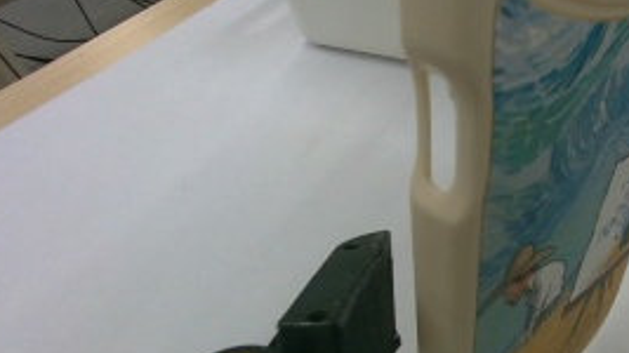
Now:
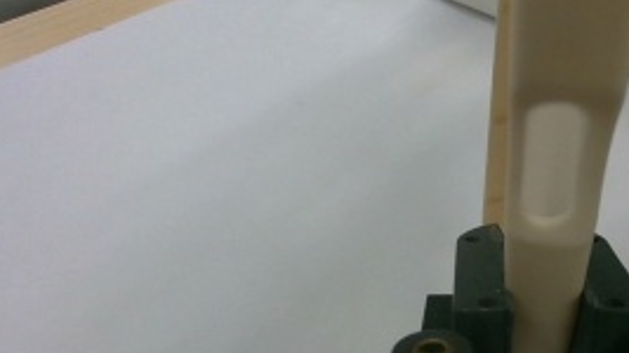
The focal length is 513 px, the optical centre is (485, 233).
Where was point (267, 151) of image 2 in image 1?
[152, 246]
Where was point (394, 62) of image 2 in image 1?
[277, 122]
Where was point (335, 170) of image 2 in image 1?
[226, 250]
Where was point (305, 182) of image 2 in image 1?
[195, 270]
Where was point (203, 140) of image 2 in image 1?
[82, 249]
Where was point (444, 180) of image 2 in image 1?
[340, 234]
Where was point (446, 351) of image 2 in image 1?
on the gripper
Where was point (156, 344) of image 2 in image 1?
out of view
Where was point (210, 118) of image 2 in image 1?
[88, 224]
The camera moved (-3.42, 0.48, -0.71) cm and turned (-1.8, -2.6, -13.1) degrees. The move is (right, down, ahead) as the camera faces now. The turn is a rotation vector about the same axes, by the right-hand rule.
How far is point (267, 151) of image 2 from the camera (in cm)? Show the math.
Same point in image 1: (152, 246)
Lens distortion: small
Without the rotation = (152, 246) rotated by (1.8, 2.6, 13.1) degrees = (191, 159)
Parallax in x = 191 - 267 = -76 px
Pixels from centre = 191 - 485 = -294 px
Depth = (focal length * move right - pixels from centre * move ahead) / parallax = (513 * (-3.42) - (-294) * (-0.71)) / (-76) = (-1754.46 - 208.74) / (-76) = -1963.2 / (-76) = 25.8 cm
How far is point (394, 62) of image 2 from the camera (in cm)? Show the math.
Same point in image 1: (277, 122)
Lens distortion: small
Without the rotation = (277, 122) rotated by (1.8, 2.6, 13.1) degrees = (334, 66)
Parallax in x = 334 - 394 = -60 px
Pixels from centre = 334 - 485 = -151 px
Depth = (focal length * move right - pixels from centre * move ahead) / parallax = (513 * (-3.42) - (-151) * (-0.71)) / (-60) = (-1754.46 - 107.21) / (-60) = -1861.67 / (-60) = 31.0 cm
